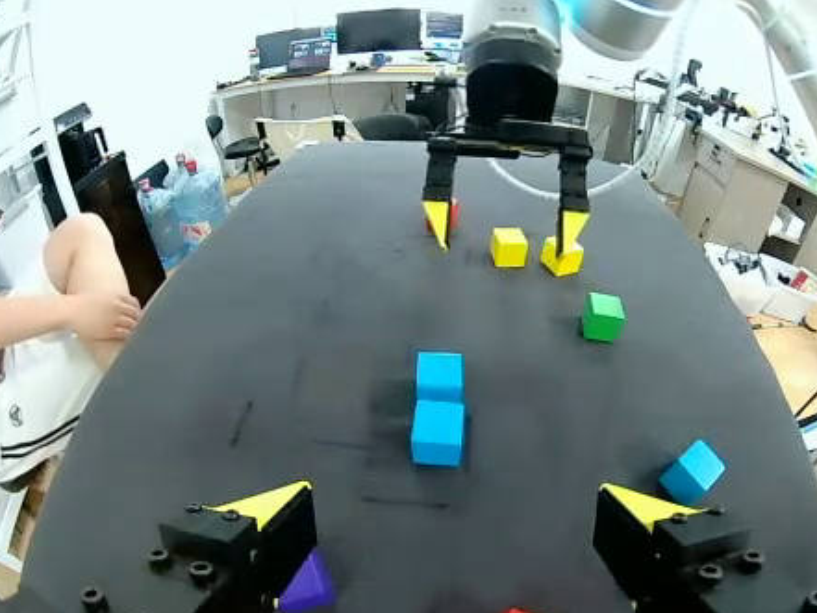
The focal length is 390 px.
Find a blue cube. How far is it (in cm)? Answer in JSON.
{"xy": [438, 432], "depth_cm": 22.9}
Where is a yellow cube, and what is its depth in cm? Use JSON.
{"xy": [506, 245], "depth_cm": 38.0}
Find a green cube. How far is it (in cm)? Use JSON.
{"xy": [603, 321], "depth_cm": 31.7}
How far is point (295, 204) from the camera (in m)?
0.487
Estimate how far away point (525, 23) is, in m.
0.245
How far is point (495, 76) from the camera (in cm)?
22.4
